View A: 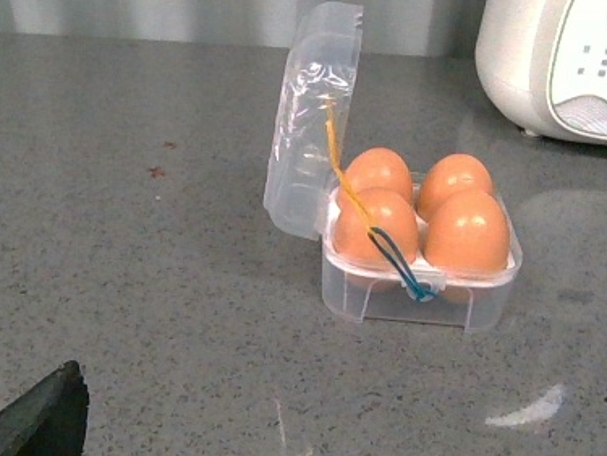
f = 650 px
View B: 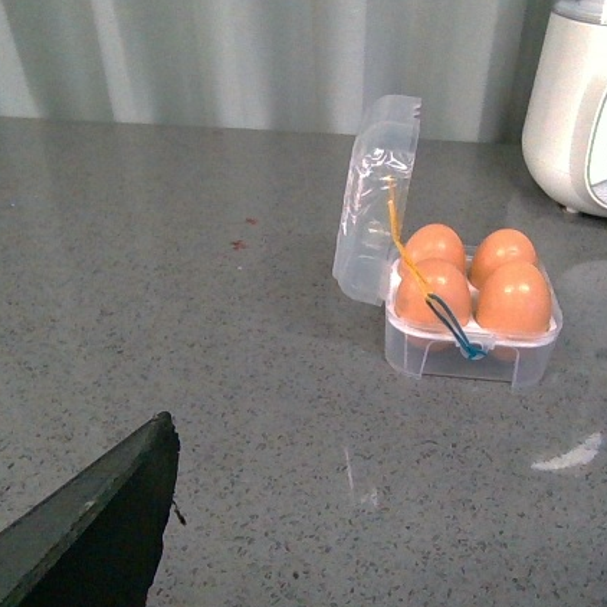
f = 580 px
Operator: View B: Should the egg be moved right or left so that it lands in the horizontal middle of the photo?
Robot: Left
